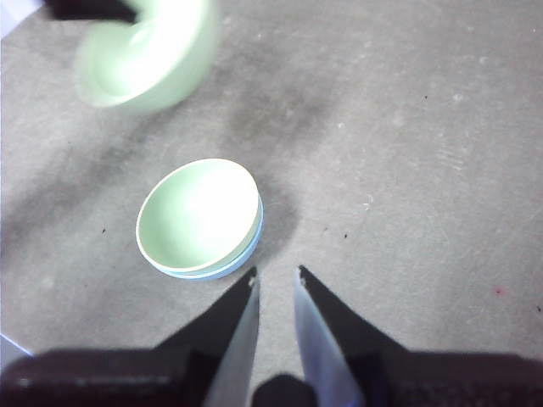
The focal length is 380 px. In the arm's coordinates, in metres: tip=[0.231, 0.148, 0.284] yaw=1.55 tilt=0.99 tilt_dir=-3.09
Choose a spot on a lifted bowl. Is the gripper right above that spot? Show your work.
Lifted bowl: at (144, 56)
Going straight down, the gripper lands at: (306, 398)
Offset right in the image: about -0.161 m
Offset up in the image: about 0.320 m
Image right, in the arm's axes = (cos(yaw), sin(yaw)) = (cos(1.55), sin(1.55)) = (0.021, 1.000)
Image up, in the arm's axes = (-sin(yaw), cos(yaw)) = (-1.000, 0.021)
Move = offset right * image right + offset up * image up = -0.161 * (0.021, 1.000) + 0.320 * (-1.000, 0.021) = (-0.323, -0.154) m
New position = tip + move = (0.231, 0.148) + (-0.323, -0.154) = (-0.092, -0.006) m
Length of the move = sqrt((-0.323)^2 + (-0.154)^2) = 0.358 m
Lined up (within 0.02 m)? 0.358 >= 0.02, so no
